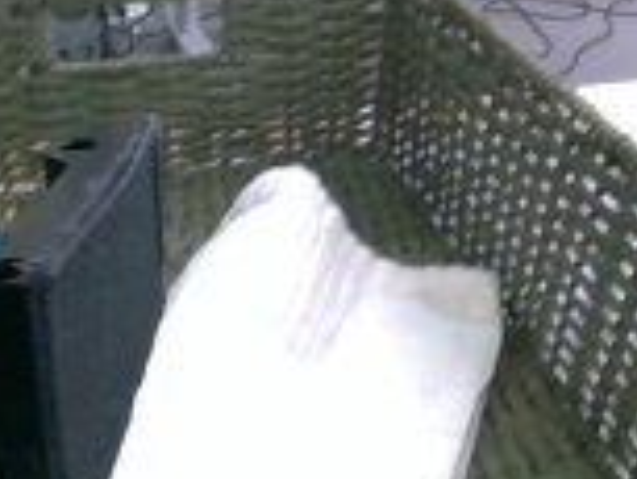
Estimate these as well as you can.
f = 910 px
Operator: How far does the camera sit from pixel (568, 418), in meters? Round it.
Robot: 0.34 m or so.
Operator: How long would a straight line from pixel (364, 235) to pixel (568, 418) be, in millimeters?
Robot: About 133 mm.
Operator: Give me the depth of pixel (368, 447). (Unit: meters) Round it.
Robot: The camera is 0.33 m from pixel (368, 447).
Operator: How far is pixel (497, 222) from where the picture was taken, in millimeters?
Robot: It's roughly 376 mm from the lens.
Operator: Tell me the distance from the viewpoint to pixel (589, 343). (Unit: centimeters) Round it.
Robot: That's 32 cm.
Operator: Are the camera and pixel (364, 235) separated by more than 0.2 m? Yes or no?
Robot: Yes
